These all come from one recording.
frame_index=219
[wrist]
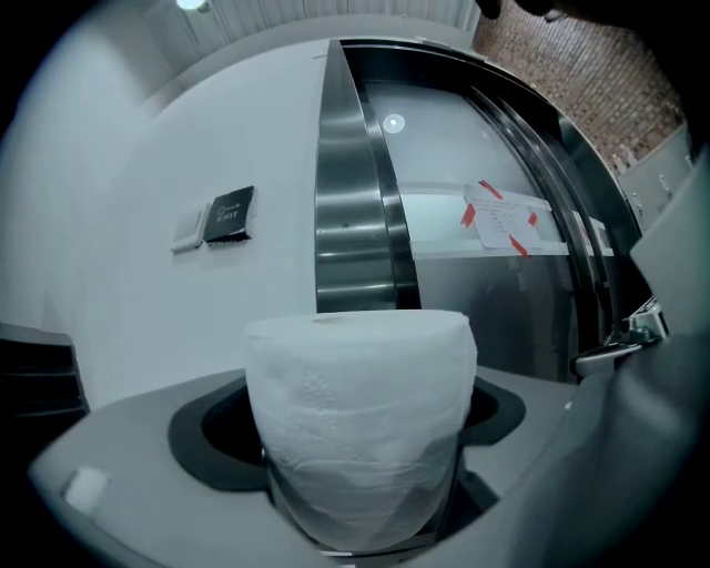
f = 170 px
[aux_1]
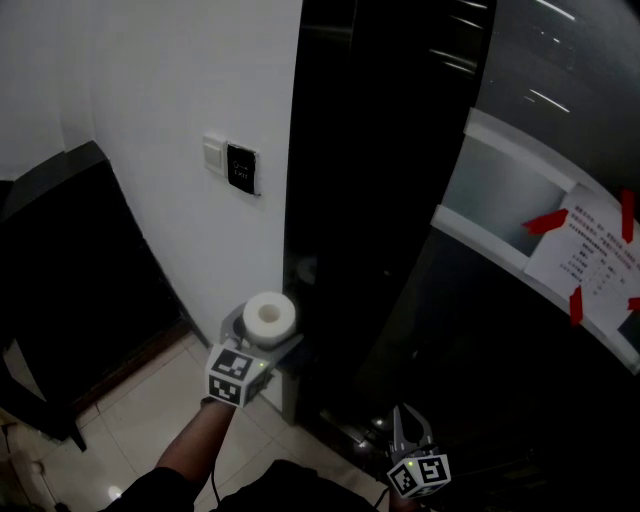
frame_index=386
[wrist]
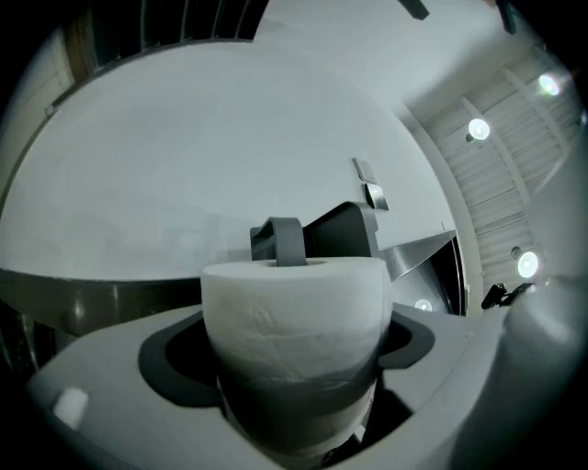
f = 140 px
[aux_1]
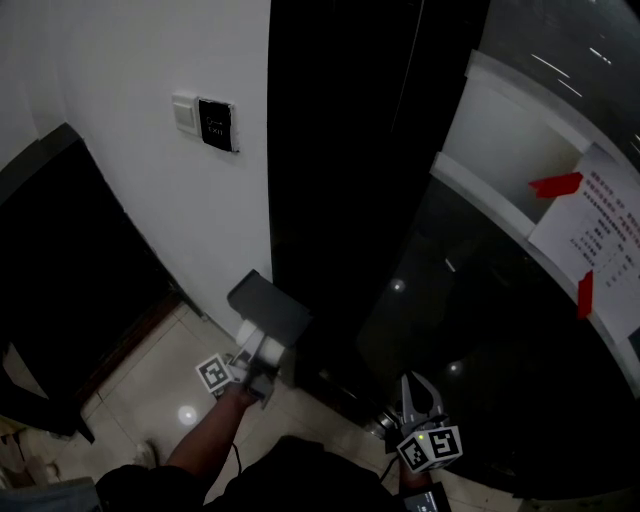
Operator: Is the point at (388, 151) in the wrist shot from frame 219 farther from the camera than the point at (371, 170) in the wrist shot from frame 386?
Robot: No.
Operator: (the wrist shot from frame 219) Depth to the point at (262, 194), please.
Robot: Approx. 22.5 cm.
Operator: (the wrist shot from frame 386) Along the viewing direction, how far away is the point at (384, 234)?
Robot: Approx. 47.8 cm.
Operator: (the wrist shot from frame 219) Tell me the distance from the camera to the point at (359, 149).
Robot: Approx. 18.8 cm.
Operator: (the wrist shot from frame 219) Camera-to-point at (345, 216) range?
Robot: Approx. 16.8 cm.
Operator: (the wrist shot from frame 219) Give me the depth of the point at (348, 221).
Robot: Approx. 16.6 cm.
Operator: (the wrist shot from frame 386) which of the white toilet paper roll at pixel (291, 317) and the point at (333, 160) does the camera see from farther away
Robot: The point at (333, 160).
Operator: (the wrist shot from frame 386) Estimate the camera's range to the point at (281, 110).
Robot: Approx. 40.3 cm.
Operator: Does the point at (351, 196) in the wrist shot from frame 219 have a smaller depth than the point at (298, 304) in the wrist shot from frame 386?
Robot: No.
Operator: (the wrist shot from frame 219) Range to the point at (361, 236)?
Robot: Approx. 16.3 cm.
